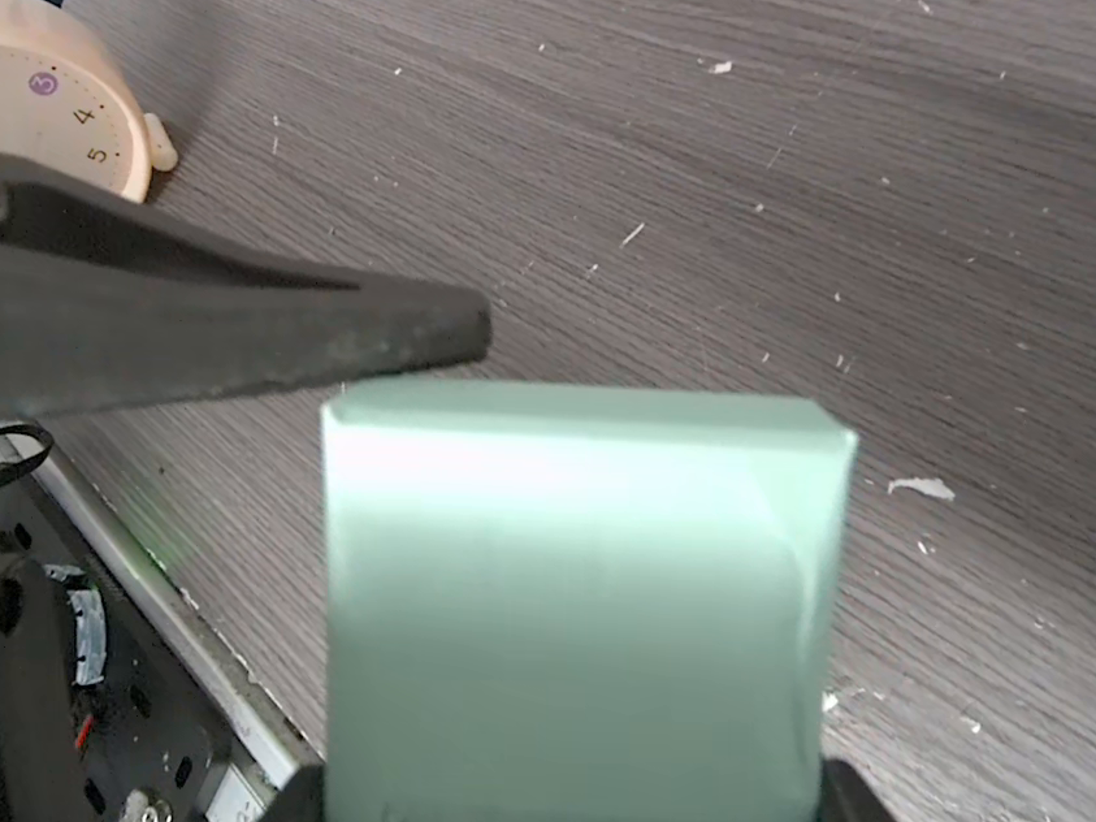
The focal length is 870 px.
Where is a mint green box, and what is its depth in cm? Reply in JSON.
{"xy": [581, 546], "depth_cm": 8.3}
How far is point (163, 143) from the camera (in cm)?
42.0
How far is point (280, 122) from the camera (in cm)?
39.8
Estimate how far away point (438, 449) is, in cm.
8.5
